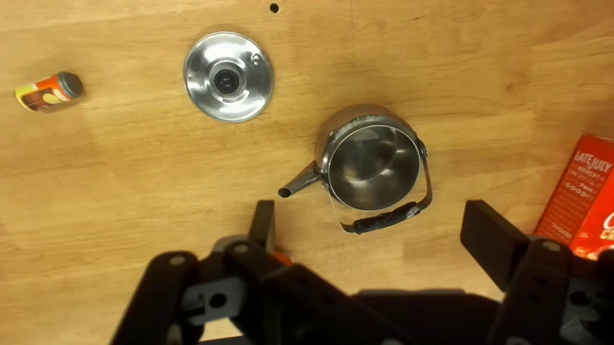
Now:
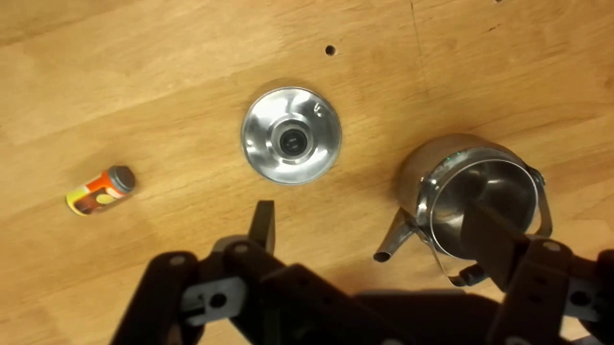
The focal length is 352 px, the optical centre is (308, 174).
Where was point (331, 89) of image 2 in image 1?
[270, 43]
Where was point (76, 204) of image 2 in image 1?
[23, 98]
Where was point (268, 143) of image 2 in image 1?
[206, 80]
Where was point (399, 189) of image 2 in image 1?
[317, 143]
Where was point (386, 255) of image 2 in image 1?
[288, 191]
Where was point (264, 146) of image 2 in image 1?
[203, 81]
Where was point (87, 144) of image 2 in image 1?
[42, 48]
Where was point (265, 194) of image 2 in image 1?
[200, 126]
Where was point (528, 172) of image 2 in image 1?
[415, 143]
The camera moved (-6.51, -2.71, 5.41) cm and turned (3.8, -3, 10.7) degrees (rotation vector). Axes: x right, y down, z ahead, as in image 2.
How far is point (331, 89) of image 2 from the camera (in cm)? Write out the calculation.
Same point in image 1: (270, 43)
Lens distortion: small
With the camera's turn undone = (270, 43) rotated by (-3.8, 3, -10.7) degrees = (268, 77)
Parallax in x = 268 - 331 = -63 px
Pixels from centre = 268 - 308 = -40 px
Depth = (focal length * move right - pixels from centre * move ahead) / parallax = (352 * (-6.51) - (-40) * 5.41) / (-63) = (-2291.52 - (-216.4)) / (-63) = -2075.12 / (-63) = 32.9 cm
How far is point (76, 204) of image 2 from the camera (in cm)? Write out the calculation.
Same point in image 1: (23, 98)
Lens distortion: small
With the camera's turn undone = (23, 98) rotated by (-3.8, 3, -10.7) degrees = (48, 174)
Parallax in y = 174 - 204 = -30 px
Pixels from centre = 174 - 174 = 0 px
Depth = (focal length * move down - pixels from centre * move ahead) / parallax = (352 * (-2.71) - 0 * 5.41) / (-30) = (-953.92 - 0) / (-30) = -953.92 / (-30) = 31.8 cm
